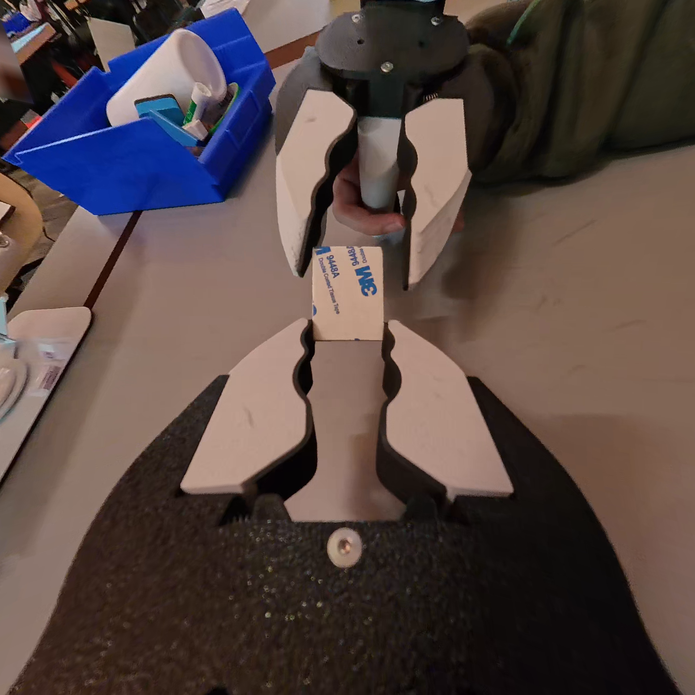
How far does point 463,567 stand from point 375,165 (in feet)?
0.623

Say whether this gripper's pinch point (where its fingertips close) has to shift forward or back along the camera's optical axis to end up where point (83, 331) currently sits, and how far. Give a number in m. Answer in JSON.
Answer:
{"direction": "forward", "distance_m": 0.183}

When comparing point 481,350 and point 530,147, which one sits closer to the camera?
point 481,350

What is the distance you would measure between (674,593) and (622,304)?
14.2 cm

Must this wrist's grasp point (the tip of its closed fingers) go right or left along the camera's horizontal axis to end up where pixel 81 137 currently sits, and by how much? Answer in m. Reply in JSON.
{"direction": "left", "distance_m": 0.278}

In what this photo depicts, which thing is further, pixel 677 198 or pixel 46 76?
pixel 46 76

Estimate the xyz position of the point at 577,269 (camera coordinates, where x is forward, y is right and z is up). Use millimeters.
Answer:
(192, 151, 51)

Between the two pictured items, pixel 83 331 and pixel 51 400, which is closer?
pixel 51 400

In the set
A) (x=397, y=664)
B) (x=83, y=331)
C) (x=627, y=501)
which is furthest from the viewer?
(x=83, y=331)

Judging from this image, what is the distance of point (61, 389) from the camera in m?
0.300

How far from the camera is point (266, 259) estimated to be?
0.954 ft

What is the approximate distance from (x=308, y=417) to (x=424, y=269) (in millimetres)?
76

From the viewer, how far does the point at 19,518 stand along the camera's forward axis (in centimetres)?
24.4

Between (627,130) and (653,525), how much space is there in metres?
0.261

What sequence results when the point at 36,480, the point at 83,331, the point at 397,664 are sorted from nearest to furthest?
the point at 397,664, the point at 36,480, the point at 83,331

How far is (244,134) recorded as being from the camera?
0.357 metres

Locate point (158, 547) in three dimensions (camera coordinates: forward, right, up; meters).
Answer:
(0.052, -0.034, -0.036)

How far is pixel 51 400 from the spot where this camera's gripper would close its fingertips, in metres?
0.345

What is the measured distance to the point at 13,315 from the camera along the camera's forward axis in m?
0.399

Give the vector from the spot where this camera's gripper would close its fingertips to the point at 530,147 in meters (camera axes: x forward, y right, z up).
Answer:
(0.076, 0.138, 0.140)

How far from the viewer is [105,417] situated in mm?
264

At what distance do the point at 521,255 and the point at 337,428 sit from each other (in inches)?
7.02

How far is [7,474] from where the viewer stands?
0.270m

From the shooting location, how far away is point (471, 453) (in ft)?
0.225

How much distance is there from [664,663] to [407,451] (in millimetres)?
155

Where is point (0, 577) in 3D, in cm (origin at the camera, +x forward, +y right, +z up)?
(22.4, -26.7, -17.6)

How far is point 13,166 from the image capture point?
11.016 ft
